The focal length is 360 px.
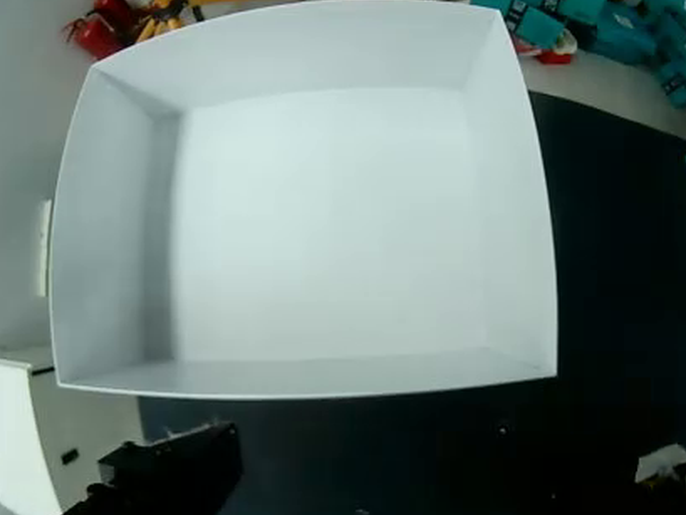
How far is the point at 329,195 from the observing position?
354 mm

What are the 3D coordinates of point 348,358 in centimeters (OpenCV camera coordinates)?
(0.4, 9.6, 33.2)

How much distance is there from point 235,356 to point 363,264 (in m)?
0.160

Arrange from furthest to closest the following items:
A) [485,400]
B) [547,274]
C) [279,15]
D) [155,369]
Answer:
[485,400] > [155,369] > [279,15] > [547,274]

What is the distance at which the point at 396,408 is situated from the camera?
32.5 cm

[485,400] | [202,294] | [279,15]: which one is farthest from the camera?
[202,294]

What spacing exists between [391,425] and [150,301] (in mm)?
294

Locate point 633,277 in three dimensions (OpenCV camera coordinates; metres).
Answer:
(0.350, 0.011, 0.325)

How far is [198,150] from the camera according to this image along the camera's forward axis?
14.64 inches

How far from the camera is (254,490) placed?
12.63 inches

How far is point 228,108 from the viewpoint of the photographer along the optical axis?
0.376 m

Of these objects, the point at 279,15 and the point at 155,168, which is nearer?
the point at 279,15

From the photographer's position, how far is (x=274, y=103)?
372 millimetres

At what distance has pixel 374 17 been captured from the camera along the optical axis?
25.4cm

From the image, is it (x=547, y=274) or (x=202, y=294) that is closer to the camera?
(x=547, y=274)

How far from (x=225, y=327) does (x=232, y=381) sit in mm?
114

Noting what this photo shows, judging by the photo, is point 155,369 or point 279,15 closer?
point 279,15

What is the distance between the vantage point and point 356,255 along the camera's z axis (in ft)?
1.133

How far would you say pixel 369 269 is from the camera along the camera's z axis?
13.51 inches

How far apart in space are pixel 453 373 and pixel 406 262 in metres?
0.133

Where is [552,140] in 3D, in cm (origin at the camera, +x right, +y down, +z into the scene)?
(24.2, -14.8, 35.1)

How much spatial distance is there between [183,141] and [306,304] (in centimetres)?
24.3

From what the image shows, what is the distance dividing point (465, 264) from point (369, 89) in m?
0.218
